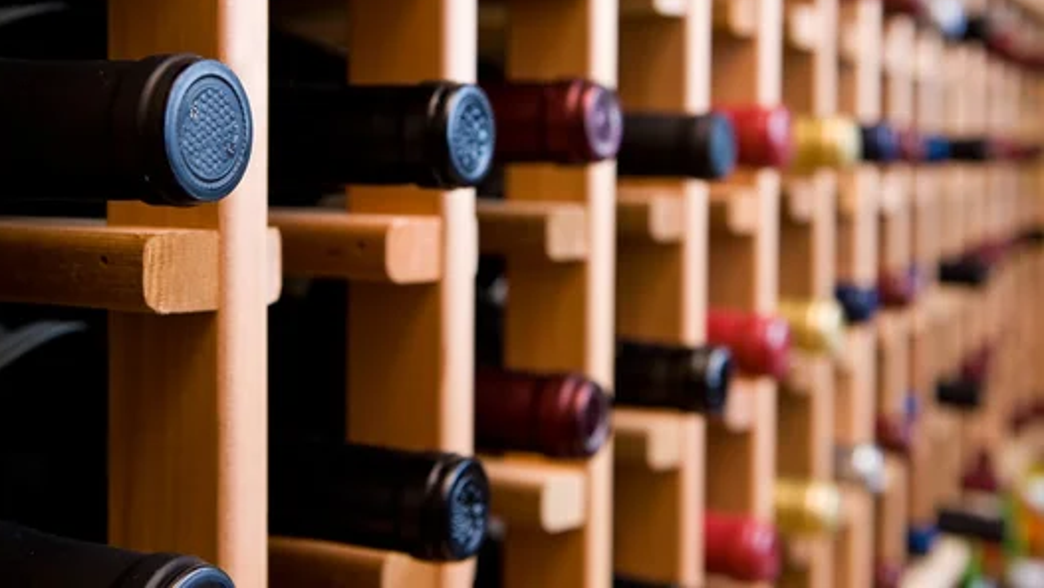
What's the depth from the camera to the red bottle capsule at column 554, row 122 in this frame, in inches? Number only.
31.1
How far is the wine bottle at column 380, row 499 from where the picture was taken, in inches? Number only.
27.9
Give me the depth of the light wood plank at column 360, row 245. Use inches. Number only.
29.1
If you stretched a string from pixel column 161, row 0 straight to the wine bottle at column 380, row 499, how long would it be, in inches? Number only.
6.4
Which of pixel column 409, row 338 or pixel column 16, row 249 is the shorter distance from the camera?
pixel column 16, row 249
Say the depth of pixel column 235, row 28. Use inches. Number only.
25.8
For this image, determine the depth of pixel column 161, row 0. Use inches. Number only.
26.2
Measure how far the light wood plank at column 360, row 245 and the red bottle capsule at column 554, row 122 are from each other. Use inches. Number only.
3.6
